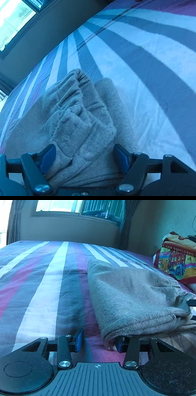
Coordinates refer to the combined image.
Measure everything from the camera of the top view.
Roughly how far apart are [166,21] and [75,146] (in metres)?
0.346

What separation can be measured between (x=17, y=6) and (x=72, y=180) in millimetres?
2275

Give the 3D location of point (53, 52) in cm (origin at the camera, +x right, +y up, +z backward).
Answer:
(-31.5, 33.5, -97.6)

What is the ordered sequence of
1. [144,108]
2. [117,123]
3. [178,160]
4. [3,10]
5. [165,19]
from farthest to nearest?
[3,10]
[165,19]
[144,108]
[117,123]
[178,160]

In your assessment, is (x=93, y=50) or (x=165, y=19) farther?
(x=93, y=50)

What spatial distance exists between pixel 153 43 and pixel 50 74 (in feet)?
1.440

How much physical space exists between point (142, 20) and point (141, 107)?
0.320 metres

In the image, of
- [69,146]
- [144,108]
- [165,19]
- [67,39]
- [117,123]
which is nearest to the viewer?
[69,146]

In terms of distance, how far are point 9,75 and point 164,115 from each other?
6.886 feet

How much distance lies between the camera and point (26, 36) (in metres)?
1.602

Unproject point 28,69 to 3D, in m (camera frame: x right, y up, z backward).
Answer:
(-0.945, 0.408, -1.781)

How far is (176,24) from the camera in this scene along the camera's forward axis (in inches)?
10.05

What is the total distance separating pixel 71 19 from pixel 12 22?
89.1 cm

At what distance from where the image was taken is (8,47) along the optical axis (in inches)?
63.51

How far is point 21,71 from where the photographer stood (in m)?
1.766

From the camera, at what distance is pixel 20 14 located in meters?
1.578

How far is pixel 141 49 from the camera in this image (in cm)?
27.0

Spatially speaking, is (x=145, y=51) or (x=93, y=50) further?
(x=93, y=50)

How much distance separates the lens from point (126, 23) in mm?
431

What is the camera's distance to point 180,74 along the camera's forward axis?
174 millimetres

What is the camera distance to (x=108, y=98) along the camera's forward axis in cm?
18.4

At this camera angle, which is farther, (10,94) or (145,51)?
(10,94)

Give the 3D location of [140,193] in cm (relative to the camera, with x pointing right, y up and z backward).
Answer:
(1.9, -4.0, -4.9)
